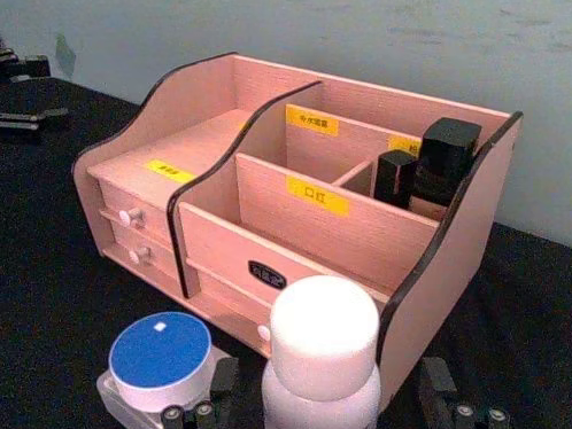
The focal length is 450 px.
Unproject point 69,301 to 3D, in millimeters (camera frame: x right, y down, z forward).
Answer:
(-169, 68, 359)

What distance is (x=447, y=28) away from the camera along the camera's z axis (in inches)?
15.68

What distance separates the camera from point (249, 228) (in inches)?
14.00

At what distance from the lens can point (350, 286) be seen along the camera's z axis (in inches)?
5.89

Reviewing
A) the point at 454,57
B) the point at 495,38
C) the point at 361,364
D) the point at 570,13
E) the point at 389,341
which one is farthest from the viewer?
the point at 454,57

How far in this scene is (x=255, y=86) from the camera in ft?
1.46

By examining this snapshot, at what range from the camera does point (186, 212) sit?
0.998 feet

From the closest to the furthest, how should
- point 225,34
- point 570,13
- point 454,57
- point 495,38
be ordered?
point 570,13
point 495,38
point 454,57
point 225,34

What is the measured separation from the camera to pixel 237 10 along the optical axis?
0.54 metres

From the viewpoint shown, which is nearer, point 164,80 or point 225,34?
point 164,80

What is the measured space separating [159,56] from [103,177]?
369mm

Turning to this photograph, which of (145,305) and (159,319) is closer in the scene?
(159,319)

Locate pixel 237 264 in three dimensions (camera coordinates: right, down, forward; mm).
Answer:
(-31, 32, 292)

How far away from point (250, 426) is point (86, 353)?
0.13 m

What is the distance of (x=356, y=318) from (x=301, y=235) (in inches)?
7.39

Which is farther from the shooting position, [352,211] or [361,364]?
[352,211]

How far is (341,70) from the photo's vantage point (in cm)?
48.6

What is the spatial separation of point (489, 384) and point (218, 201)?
22.4cm

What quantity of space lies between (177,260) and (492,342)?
232mm

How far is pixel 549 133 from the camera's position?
38.2 centimetres

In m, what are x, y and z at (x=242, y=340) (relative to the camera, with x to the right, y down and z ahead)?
(-0.030, 0.088, 0.316)

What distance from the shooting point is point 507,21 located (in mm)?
366

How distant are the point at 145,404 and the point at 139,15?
0.58 metres
